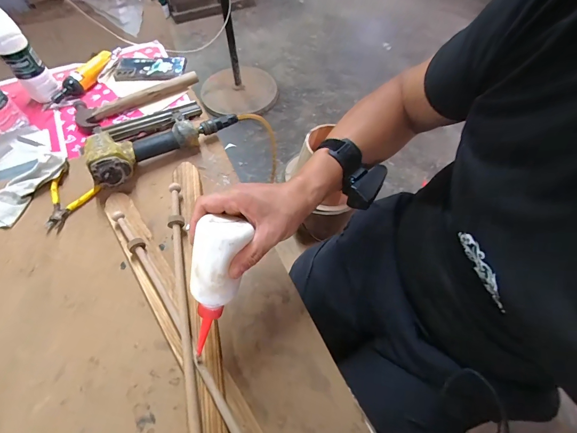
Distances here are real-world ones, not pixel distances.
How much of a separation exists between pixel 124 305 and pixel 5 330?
0.158 m

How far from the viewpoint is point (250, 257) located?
0.338 metres

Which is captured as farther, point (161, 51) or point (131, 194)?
point (161, 51)

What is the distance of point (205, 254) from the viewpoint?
0.326m

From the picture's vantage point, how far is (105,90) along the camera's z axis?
0.701 m

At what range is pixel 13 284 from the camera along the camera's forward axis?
46.8 cm

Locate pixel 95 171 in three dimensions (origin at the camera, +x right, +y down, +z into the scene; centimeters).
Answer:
(-31.5, -7.3, 50.6)

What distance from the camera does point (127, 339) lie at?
17.05 inches

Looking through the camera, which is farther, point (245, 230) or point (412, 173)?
point (412, 173)

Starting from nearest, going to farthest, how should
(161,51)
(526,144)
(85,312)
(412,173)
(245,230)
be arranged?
(526,144) < (245,230) < (85,312) < (161,51) < (412,173)

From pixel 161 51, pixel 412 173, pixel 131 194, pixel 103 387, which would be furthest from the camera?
pixel 412 173

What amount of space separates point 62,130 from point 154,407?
0.581 meters

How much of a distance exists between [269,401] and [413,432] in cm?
20.0

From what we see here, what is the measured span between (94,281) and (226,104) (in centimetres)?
114.2

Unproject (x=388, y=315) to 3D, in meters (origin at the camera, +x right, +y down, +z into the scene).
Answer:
(0.152, 0.150, 0.471)

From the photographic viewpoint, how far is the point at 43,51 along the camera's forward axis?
138.6cm

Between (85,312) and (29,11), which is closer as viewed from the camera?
(85,312)

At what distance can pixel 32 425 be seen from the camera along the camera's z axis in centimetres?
37.3

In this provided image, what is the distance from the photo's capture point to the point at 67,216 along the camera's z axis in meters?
0.523

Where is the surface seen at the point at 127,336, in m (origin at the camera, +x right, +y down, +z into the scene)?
(-0.226, 0.169, 0.435)

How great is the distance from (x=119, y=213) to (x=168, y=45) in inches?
61.83

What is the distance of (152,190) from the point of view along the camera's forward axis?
0.559 metres

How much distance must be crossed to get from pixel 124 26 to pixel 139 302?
5.485 feet
